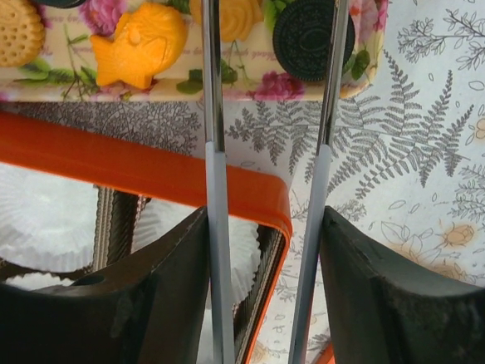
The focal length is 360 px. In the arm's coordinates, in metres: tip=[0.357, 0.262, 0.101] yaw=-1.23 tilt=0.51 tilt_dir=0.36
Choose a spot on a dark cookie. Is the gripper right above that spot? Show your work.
Dark cookie: pixel (311, 36)
Where the gripper would land: (269, 145)
Error right in the image ~ 0.024 m
Error up in the image ~ 0.068 m
Image right, in the arm's axes = (cos(yaw), sin(yaw)) = (cos(-1.23), sin(-1.23)) = (0.334, -0.942)
Image up, in the arm's axes = (-sin(yaw), cos(yaw)) = (0.942, 0.334)
Move = error right * image right + error up * image up = 0.024 * (0.334, -0.942) + 0.068 * (0.942, 0.334) = (0.072, 0.000) m
Goal = tip + move = (0.357, 0.262) + (0.072, 0.000) = (0.429, 0.262) m
Distance to move = sqrt(0.072**2 + 0.000**2) = 0.072 m
Lined up (within 0.02 m)? 0.072 >= 0.02, so no
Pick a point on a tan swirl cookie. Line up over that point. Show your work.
Tan swirl cookie: pixel (238, 2)
Where the gripper would land: (269, 145)
Error right in the image ~ -0.015 m
Error up in the image ~ 0.086 m
Image right, in the arm's axes = (cos(yaw), sin(yaw)) = (cos(-1.23), sin(-1.23)) = (0.334, -0.942)
Image up, in the arm's axes = (-sin(yaw), cos(yaw)) = (0.942, 0.334)
Move = error right * image right + error up * image up = -0.015 * (0.334, -0.942) + 0.086 * (0.942, 0.334) = (0.076, 0.043) m
Goal = tip + move = (0.357, 0.262) + (0.076, 0.043) = (0.433, 0.305) m
Distance to move = sqrt(0.076**2 + 0.043**2) = 0.087 m
Lined up to begin with (within 0.02 m)? 0.087 >= 0.02, so no
